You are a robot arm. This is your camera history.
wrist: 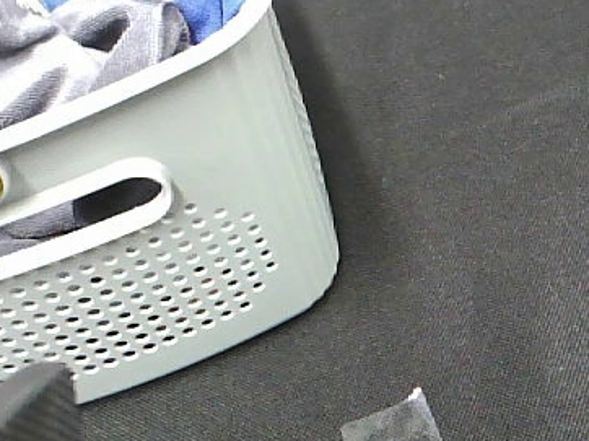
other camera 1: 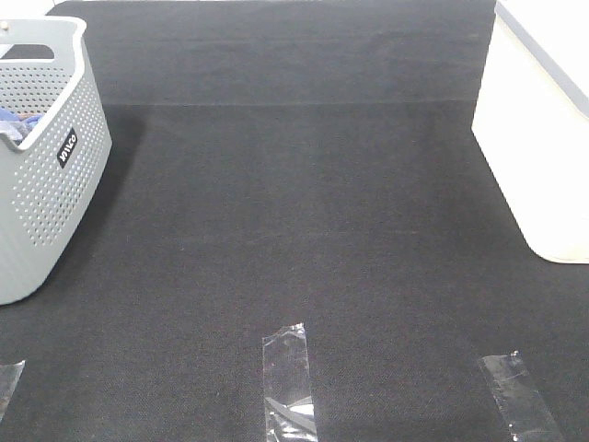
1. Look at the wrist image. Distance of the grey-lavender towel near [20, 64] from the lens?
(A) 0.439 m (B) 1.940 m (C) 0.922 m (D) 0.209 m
A
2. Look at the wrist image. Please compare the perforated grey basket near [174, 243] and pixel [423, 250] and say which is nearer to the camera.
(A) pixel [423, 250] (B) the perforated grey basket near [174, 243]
B
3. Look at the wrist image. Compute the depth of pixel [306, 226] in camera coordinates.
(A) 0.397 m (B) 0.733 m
A
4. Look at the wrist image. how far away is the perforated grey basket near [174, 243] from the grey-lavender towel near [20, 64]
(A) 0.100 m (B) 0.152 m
B
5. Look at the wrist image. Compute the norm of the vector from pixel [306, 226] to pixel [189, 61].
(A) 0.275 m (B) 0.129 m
B
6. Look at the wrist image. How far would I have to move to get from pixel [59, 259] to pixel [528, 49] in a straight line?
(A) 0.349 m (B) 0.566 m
A
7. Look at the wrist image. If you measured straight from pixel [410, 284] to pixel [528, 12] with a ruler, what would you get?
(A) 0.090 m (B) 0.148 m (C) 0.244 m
C
